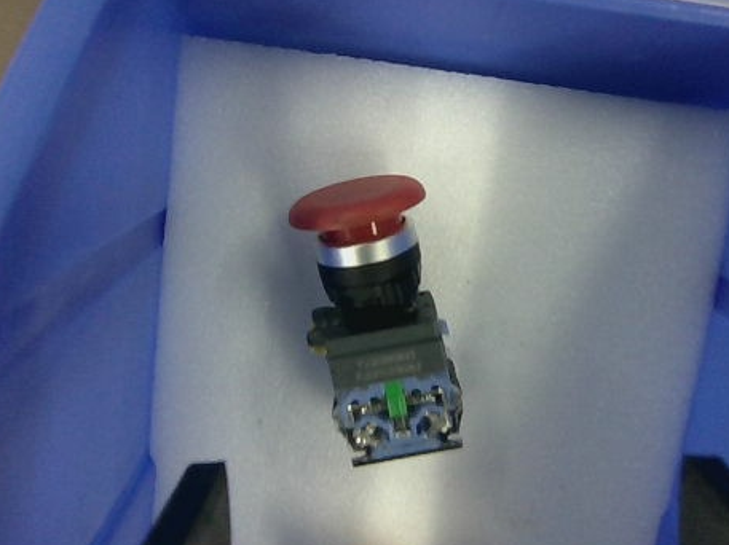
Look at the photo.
Operator: From the camera's point of view, is the red-capped button at pixel [354, 211] or the white foam at pixel [571, 217] farther away?
Robot: The white foam is farther.
